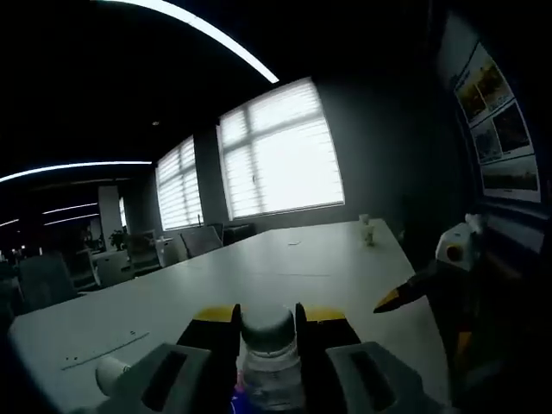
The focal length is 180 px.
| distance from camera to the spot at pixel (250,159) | 2.58 m |
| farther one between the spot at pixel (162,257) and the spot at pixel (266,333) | The spot at pixel (162,257) |
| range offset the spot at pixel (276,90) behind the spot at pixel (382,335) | 1.95 m |
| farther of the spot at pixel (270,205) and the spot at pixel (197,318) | The spot at pixel (270,205) |
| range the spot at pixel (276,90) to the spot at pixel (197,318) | 2.84 m |
